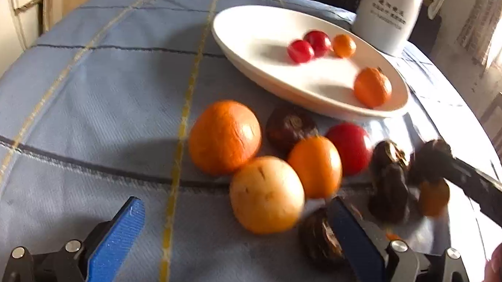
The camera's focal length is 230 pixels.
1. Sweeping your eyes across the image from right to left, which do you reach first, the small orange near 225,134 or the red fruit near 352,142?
the red fruit
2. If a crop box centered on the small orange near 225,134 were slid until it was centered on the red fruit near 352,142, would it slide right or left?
right
